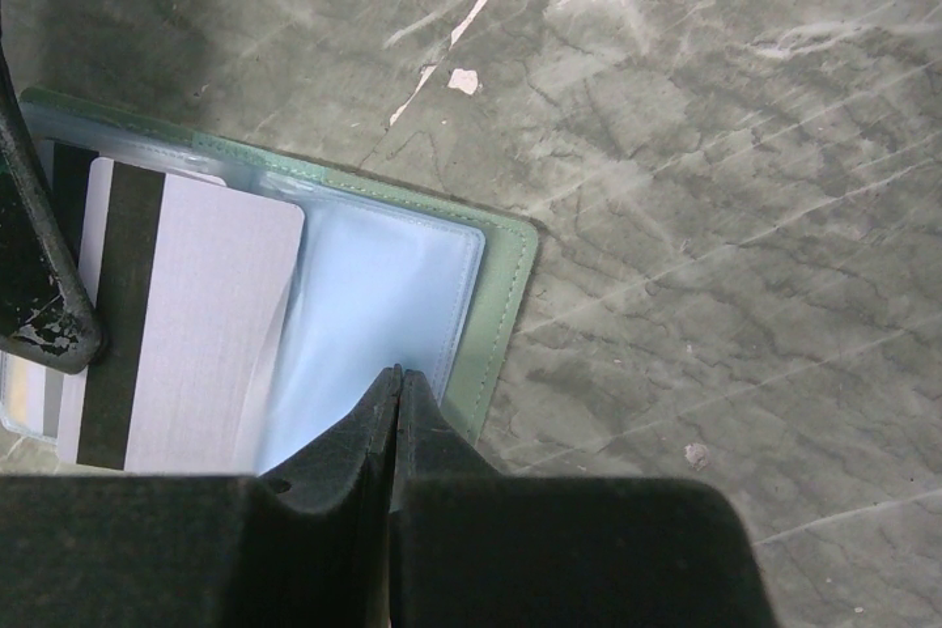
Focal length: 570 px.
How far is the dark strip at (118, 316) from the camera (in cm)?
15.4
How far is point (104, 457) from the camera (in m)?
0.164
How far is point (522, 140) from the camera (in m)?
0.141
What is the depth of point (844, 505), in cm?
13.9
